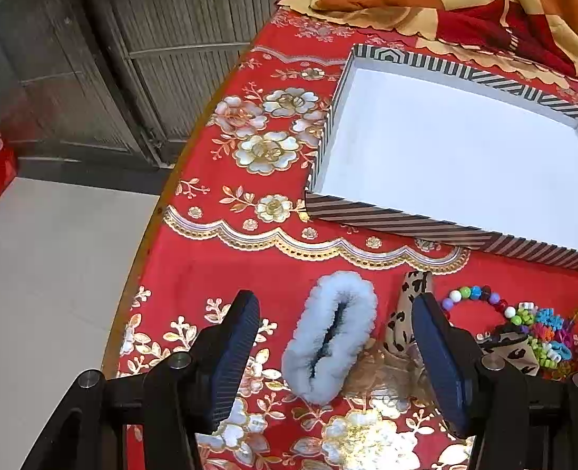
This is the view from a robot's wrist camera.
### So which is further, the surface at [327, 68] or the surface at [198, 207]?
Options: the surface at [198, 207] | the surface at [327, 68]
the surface at [327, 68]

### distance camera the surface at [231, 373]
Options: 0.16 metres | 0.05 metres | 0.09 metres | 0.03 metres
0.09 metres

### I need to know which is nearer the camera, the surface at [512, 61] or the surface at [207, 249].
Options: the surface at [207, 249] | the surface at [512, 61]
the surface at [207, 249]

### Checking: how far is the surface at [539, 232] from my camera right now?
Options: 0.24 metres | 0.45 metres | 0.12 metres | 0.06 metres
0.24 metres

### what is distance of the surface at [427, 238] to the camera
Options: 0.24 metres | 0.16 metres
0.24 metres

